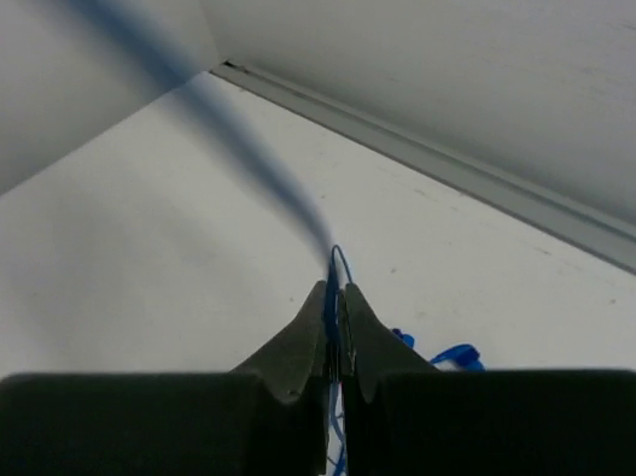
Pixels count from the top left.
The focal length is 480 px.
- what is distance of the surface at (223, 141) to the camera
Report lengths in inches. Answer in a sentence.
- The distance from the camera to the surface at (223, 141) is 20.5 inches.
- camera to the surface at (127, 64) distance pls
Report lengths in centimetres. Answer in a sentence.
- Measured from the camera, the surface at (127, 64) is 66.6 centimetres away.
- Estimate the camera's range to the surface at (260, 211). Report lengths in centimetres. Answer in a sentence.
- The range from the camera to the surface at (260, 211) is 43.8 centimetres.
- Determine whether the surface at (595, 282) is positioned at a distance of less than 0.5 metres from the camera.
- yep
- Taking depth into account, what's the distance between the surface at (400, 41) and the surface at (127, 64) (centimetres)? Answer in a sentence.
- Measured point to point, the surface at (400, 41) and the surface at (127, 64) are 41.1 centimetres apart.
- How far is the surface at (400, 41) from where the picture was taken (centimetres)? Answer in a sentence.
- The range from the camera to the surface at (400, 41) is 45.2 centimetres.
